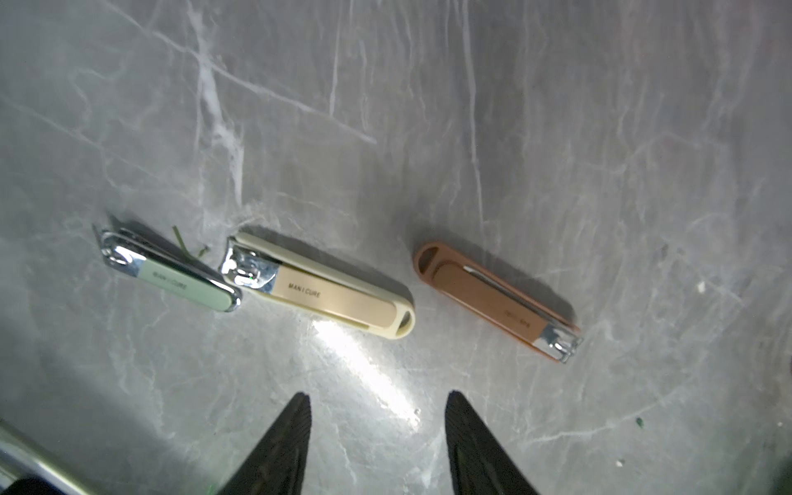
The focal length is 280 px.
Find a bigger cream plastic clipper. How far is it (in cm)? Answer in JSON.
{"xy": [262, 267], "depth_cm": 11.2}
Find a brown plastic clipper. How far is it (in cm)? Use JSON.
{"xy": [446, 269], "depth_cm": 12.2}
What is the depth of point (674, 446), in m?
0.161
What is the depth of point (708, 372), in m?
0.150
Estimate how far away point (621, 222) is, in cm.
12.9
